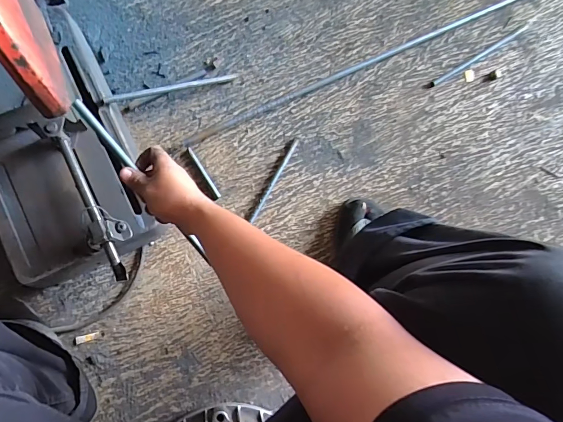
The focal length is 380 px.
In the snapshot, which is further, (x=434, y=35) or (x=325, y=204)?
(x=434, y=35)

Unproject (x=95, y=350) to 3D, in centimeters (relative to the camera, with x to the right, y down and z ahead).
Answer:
(-32.4, 24.2, 61.0)

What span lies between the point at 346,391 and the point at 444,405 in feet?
0.198

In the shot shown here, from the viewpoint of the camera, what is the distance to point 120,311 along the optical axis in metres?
0.633

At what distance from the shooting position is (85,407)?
0.529 metres

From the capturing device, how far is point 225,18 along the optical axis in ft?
2.530

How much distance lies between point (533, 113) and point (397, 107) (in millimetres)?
280

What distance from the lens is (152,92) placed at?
2.205ft

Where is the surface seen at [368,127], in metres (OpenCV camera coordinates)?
(0.163, -0.162, 0.783)

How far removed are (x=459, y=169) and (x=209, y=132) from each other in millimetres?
487

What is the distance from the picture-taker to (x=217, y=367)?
0.646 meters

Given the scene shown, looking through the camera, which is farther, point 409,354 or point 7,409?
point 7,409

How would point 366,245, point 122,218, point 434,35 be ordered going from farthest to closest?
1. point 434,35
2. point 122,218
3. point 366,245

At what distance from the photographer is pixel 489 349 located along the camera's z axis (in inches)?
11.24

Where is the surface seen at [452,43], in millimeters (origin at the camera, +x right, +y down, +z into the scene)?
(337, -338, 842)

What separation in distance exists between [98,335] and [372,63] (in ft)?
2.412

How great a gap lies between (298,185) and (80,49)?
46.2 centimetres

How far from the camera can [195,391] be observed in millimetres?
629

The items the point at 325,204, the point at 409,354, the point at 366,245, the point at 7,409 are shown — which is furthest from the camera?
the point at 325,204

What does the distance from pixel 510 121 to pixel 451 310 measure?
2.191ft

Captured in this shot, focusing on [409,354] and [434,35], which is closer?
[409,354]

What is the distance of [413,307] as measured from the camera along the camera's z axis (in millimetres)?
323

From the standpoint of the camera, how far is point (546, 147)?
2.734ft
